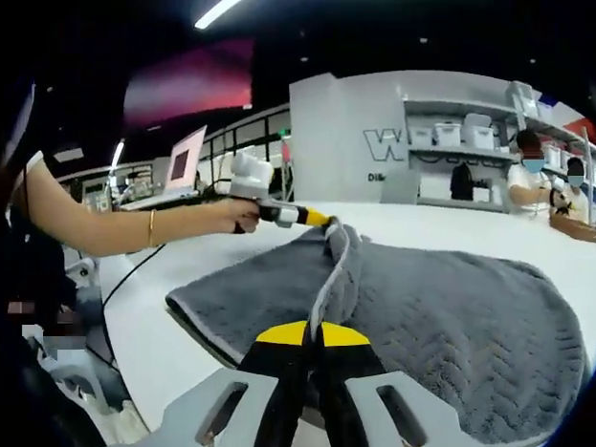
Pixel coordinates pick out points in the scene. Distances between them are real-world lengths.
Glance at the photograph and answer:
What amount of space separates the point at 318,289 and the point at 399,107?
10.881 ft

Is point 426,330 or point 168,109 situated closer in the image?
point 426,330

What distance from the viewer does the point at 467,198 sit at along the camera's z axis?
1.908m

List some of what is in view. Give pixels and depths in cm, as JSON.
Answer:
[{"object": "soft grey herringbone-textured towel", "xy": [448, 316], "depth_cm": 13.9}]

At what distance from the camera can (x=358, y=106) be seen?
110.88 inches

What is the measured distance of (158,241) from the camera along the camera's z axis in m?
0.280

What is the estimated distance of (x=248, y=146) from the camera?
471.3cm

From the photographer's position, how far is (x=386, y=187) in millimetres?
2130

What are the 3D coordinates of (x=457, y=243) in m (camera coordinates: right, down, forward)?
(0.355, 0.040, 0.347)

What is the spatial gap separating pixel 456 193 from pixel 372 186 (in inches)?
53.02

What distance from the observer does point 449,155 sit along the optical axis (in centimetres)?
204.9

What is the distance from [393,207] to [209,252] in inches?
34.33

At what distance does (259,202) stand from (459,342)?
346mm

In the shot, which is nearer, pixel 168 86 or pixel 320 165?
pixel 168 86

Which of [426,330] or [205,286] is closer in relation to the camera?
[426,330]

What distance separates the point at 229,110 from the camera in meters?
0.663

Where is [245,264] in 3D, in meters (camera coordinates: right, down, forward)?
(-0.082, 0.063, 0.304)

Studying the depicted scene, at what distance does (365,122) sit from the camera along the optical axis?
283.5 cm
